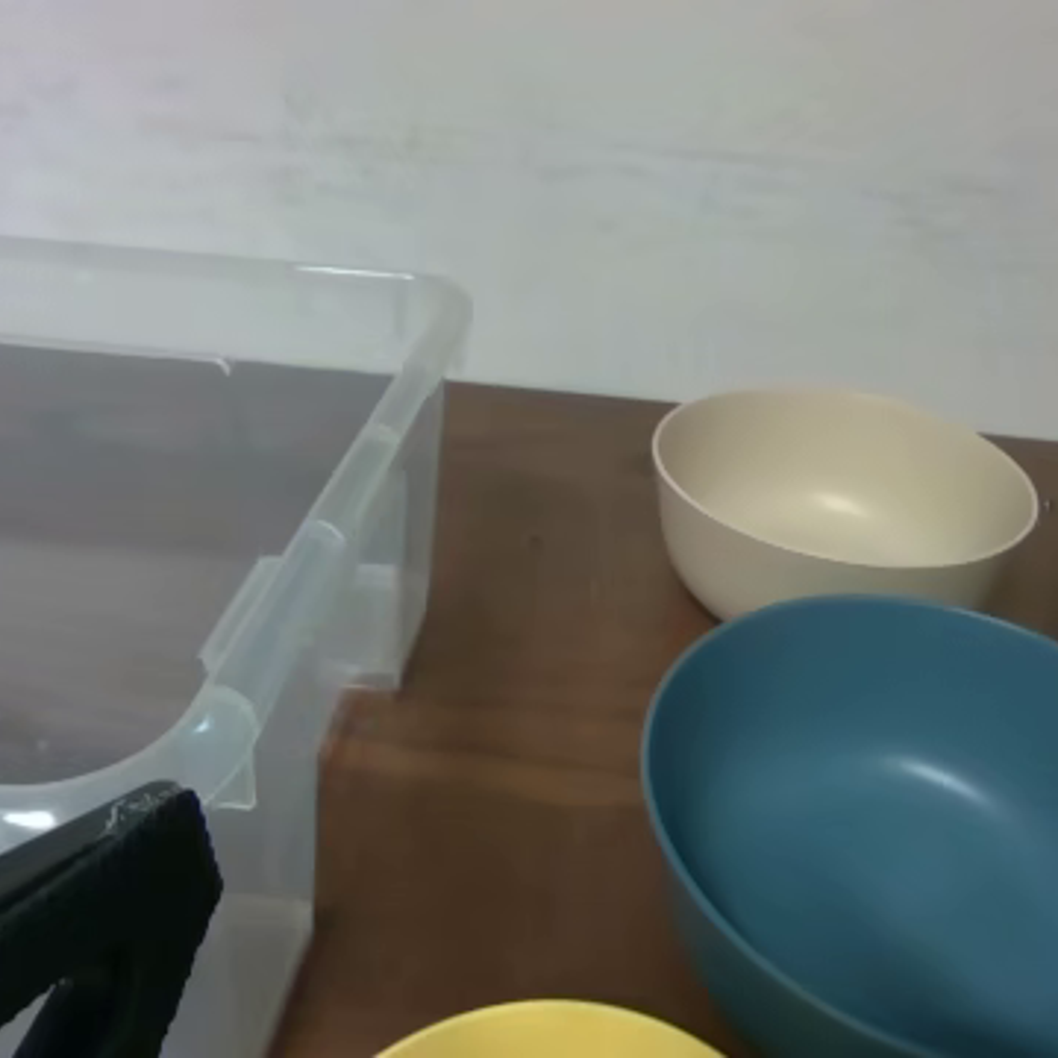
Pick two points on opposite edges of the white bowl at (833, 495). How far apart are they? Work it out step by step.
Physical size ~ 16.1 cm
Opposite edges: (661, 506), (1031, 493)
Size in pixels = sqrt((1031 - 661)**2 + (506 - 493)**2) = 370 px
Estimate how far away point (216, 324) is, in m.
0.372
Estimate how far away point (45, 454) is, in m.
0.399
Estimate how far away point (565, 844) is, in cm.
30.8
